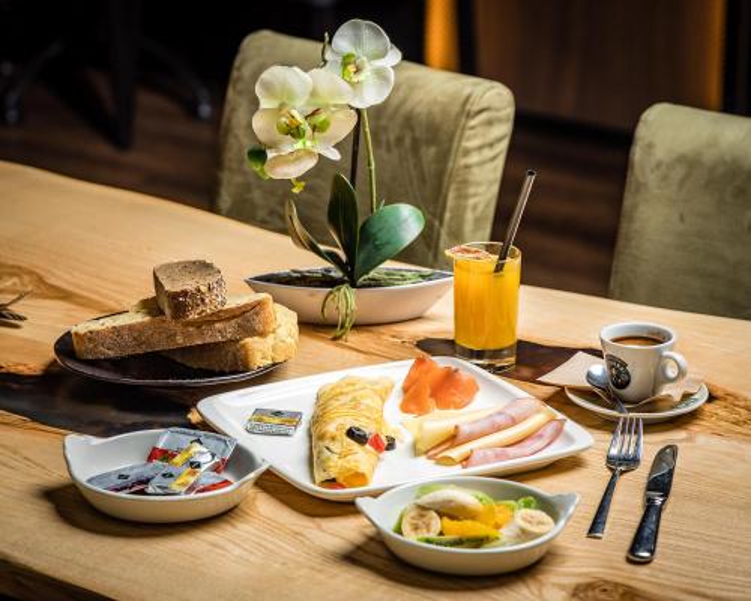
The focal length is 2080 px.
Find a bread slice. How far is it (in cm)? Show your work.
Pixel: (170, 331)
Endpoints: (74, 341), (274, 314)
Apparent size = √((274 − 74)² + (341 − 314)²) = 202 px
Real size ≈ 18.6 cm
Depth = focal length × real size / apparent size = 2080 × 18.6 / 202 = 191.5 cm
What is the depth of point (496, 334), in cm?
195.4
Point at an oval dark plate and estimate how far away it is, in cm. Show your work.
Pixel: (144, 370)
Endpoints: (54, 355), (280, 364)
Apparent size = √((280 − 54)² + (364 − 355)²) = 226 px
Real size ≈ 20.8 cm
Depth = focal length × real size / apparent size = 2080 × 20.8 / 226 = 191.4 cm
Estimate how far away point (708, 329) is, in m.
2.068
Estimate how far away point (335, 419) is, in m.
1.753
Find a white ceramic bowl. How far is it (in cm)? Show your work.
Pixel: (466, 556)
Endpoints: (376, 528), (562, 529)
Apparent size = √((562 − 376)² + (529 − 528)²) = 186 px
Real size ≈ 14.2 cm
Depth = focal length × real size / apparent size = 2080 × 14.2 / 186 = 158.8 cm
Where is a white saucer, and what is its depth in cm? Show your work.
Pixel: (645, 416)
Endpoints: (567, 395), (700, 406)
Apparent size = √((700 − 567)² + (406 − 395)²) = 133 px
Real size ≈ 12.0 cm
Depth = focal length × real size / apparent size = 2080 × 12.0 / 133 = 187.7 cm
